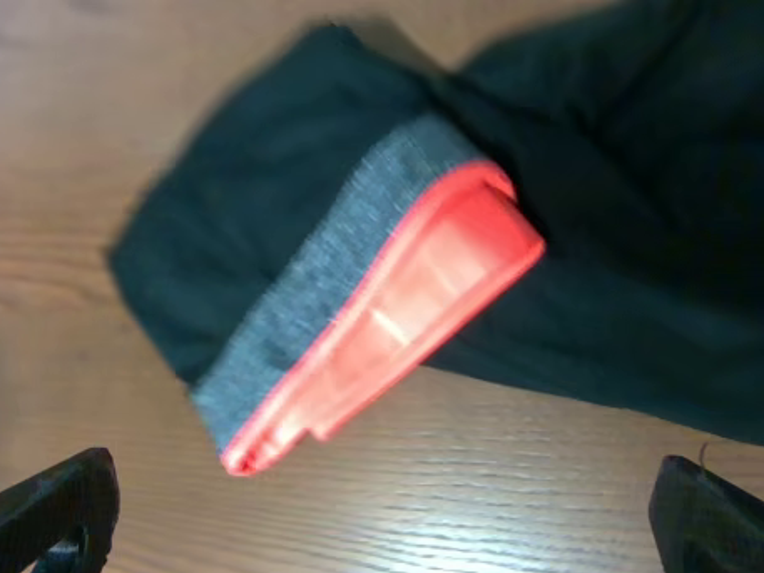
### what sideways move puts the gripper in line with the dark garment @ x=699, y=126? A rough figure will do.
right: 0.13 meters

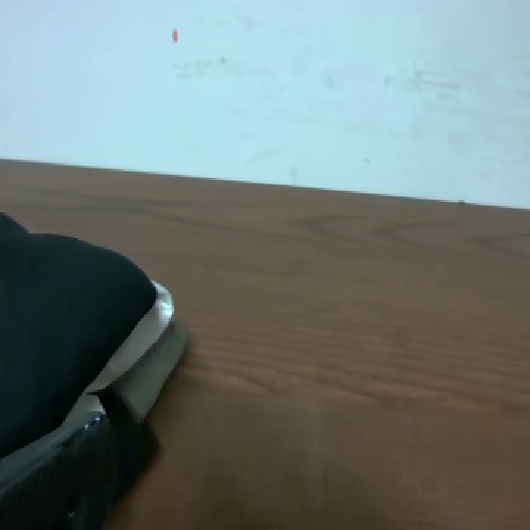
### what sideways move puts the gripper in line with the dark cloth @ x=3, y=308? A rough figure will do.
left: 0.13 meters

